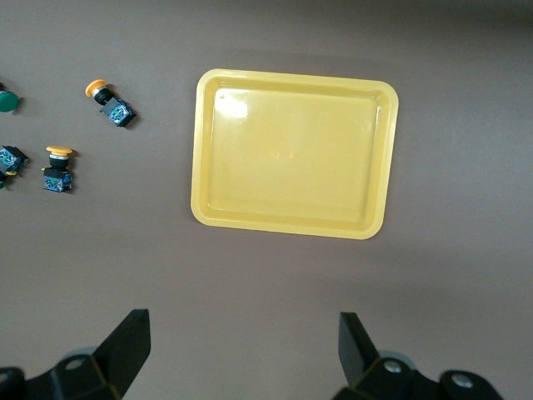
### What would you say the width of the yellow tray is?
The breadth of the yellow tray is about 0.337 meters.

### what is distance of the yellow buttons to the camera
From the viewpoint of this photo, the yellow buttons is 0.575 meters away.

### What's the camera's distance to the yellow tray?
The camera is separated from the yellow tray by 0.554 meters.

